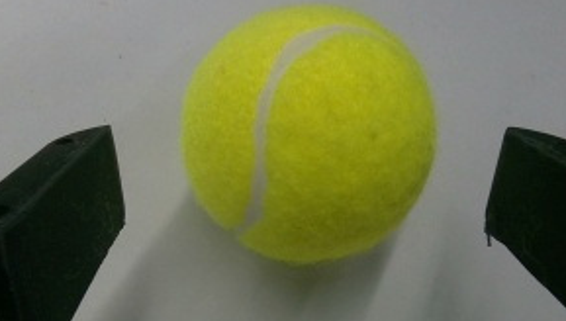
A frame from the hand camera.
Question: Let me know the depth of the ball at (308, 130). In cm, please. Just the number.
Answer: 8.5

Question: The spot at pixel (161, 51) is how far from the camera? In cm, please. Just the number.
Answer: 16.7

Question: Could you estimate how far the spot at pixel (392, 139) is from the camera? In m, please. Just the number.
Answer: 0.090

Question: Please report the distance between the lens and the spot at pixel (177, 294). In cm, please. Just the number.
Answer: 12.1

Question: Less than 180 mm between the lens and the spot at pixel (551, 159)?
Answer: yep

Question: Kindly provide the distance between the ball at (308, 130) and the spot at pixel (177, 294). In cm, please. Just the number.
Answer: 6.8

